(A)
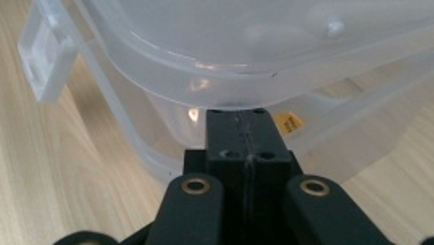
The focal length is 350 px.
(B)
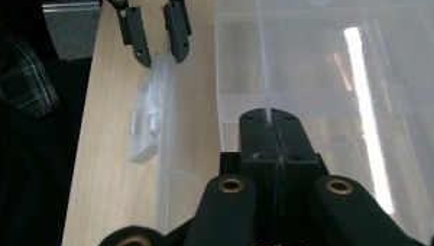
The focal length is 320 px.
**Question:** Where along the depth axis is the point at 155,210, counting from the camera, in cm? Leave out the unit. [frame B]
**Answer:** 26.9

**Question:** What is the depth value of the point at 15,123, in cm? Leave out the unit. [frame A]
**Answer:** 26.9

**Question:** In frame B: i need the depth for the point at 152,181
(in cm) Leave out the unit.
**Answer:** 28.8

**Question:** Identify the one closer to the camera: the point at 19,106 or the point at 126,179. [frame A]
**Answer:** point at 126,179

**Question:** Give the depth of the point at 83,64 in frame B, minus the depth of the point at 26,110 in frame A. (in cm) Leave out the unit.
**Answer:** 14.7

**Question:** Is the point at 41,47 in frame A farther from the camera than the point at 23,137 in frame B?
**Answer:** no

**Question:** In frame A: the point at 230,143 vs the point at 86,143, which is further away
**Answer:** point at 86,143

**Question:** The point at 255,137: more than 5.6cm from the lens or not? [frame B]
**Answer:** yes

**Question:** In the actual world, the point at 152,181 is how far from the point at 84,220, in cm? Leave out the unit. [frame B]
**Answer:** 6.4

